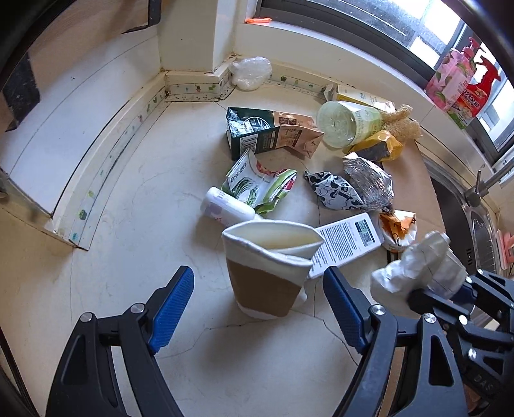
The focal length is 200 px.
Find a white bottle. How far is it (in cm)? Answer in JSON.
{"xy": [225, 205], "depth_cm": 16.0}
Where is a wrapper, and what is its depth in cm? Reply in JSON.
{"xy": [418, 266], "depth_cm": 9.2}
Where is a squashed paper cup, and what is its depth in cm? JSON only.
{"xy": [267, 273], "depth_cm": 10.0}
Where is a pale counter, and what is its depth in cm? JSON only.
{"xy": [135, 225], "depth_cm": 16.6}
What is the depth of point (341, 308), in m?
0.083
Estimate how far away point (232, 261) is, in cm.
10.4
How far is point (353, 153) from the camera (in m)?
0.197
